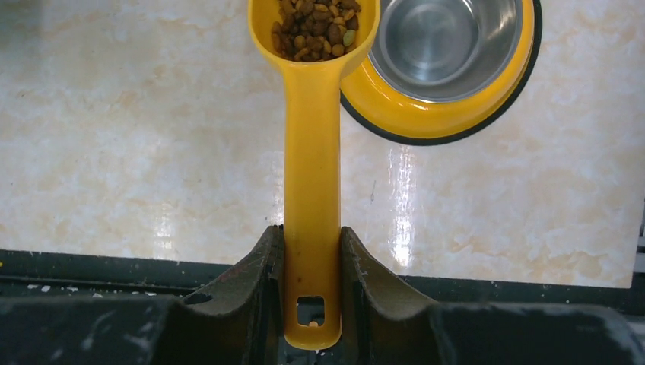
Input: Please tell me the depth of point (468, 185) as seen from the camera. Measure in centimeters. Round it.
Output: 35 cm.
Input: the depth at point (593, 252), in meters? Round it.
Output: 0.35 m.
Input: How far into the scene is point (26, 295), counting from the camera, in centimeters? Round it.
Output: 38 cm.
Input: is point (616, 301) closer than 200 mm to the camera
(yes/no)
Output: No.
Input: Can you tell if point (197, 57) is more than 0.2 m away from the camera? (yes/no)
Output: Yes.
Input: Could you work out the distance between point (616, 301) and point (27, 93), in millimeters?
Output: 692 mm.
